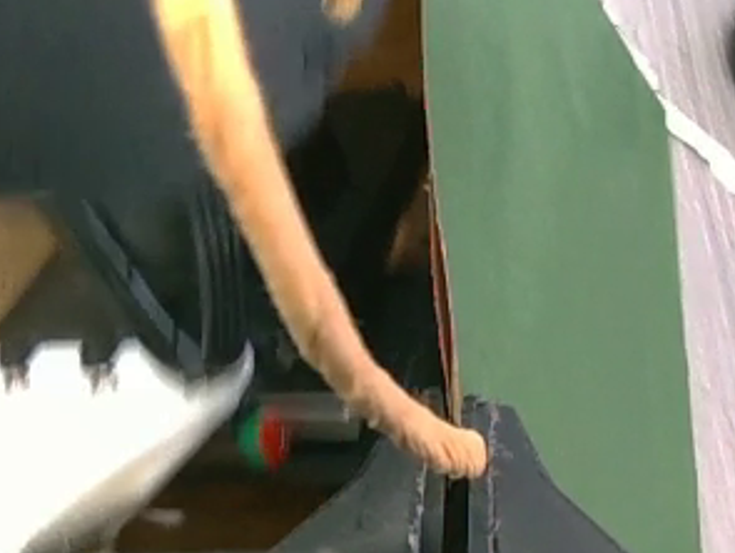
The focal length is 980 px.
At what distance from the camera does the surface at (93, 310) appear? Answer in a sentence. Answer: From the lens, the surface at (93, 310) is about 190 mm away.
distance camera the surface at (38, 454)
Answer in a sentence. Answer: In this image, the depth of the surface at (38, 454) is roughly 162 mm.
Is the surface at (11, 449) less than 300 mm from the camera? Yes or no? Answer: yes
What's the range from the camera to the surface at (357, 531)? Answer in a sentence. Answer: The z-distance from the camera to the surface at (357, 531) is 91 mm.
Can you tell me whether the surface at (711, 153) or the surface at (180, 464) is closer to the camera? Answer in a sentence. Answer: Between the surface at (711, 153) and the surface at (180, 464), the one that comes first in depth is the surface at (180, 464).
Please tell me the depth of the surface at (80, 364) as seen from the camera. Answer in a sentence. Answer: The range from the camera to the surface at (80, 364) is 181 mm.
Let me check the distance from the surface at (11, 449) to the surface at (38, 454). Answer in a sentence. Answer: Measured in 3D, the distance from the surface at (11, 449) to the surface at (38, 454) is 6 mm.
